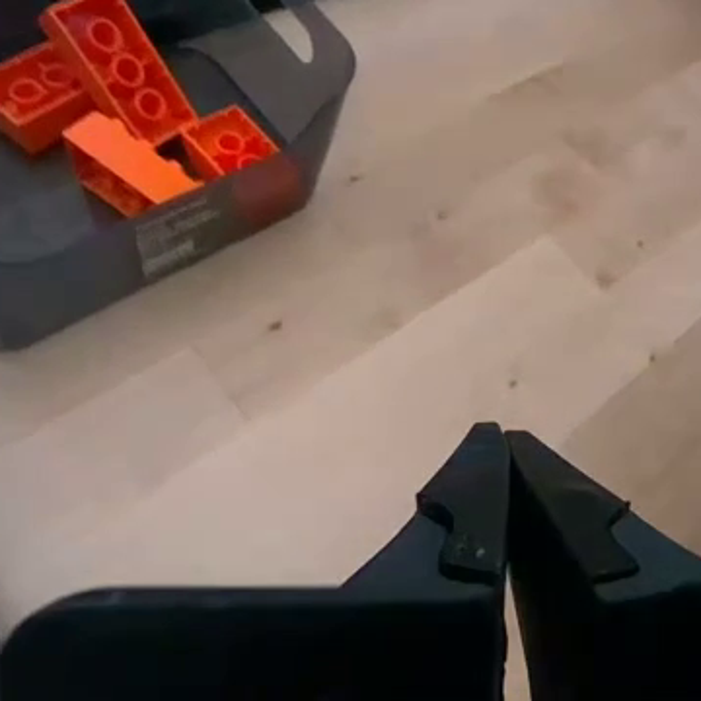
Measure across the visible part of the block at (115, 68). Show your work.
Real size ~ 3.6 cm
Endpoints: (87, 88), (151, 45)
Size in pixels = sqrt((151 - 87)**2 + (88 - 45)**2) = 77 px
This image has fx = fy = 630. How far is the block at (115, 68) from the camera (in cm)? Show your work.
Distance from the camera = focal length * real size / size in pixels = 630 * 3.6 / 77 = 29.5 cm
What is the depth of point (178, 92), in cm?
30.3
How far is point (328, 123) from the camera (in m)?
0.277
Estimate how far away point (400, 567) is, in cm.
6.1
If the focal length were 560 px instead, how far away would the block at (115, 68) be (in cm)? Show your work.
Distance from the camera = focal length * real size / size in pixels = 560 * 3.6 / 77 = 26.2 cm
